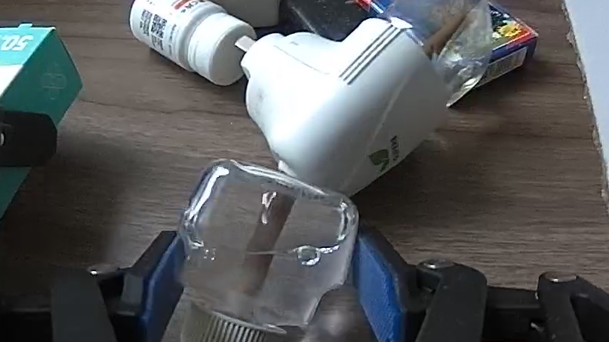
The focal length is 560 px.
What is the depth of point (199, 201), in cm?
13.4
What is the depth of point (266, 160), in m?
0.222
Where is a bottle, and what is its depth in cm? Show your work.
Pixel: (175, 20)
Edges: (174, 62), (208, 1)
Size in the image = sqrt((208 - 174)^2 + (62 - 1)^2) = 70 px
Real size ≈ 3.1 cm
Depth = focal length * real size / size in the image = 560 * 3.1 / 70 = 24.8 cm
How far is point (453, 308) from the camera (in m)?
0.078
